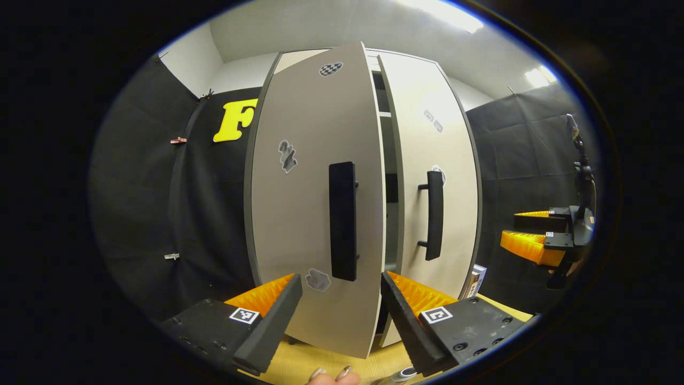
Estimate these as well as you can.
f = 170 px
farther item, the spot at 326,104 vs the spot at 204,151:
the spot at 204,151
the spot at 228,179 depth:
0.720 m
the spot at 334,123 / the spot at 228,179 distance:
0.751 m
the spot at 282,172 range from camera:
0.255 m
